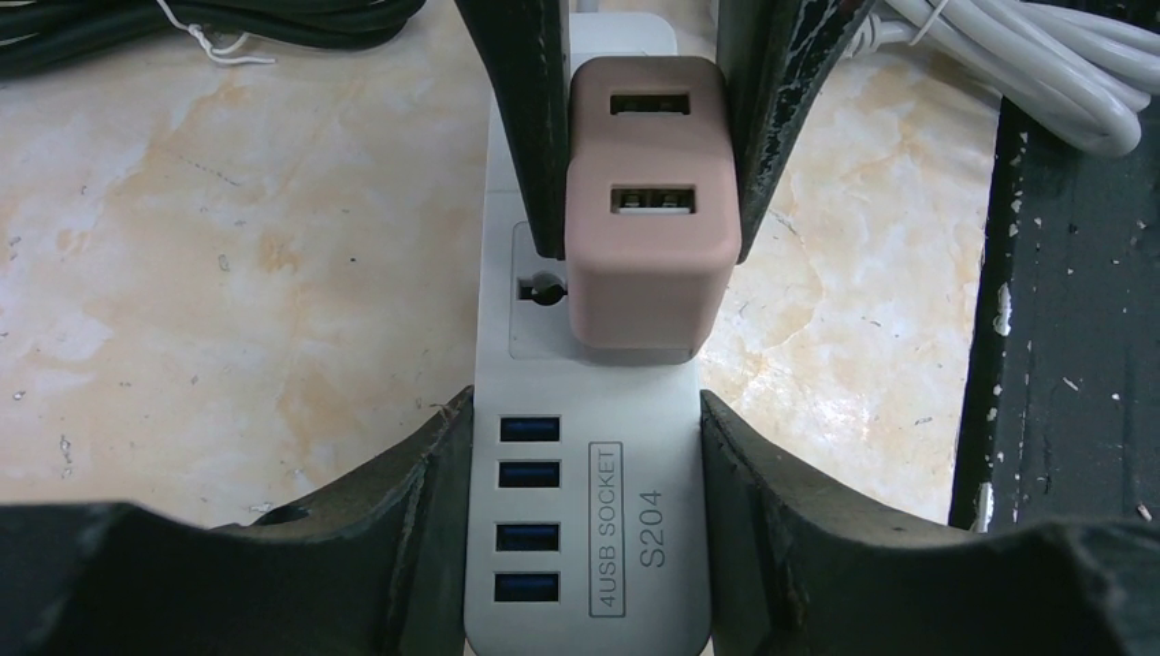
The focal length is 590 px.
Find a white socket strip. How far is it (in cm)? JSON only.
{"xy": [614, 584], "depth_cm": 11.4}
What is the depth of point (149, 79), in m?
0.187
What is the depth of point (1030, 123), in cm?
21.1
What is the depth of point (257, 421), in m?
0.157
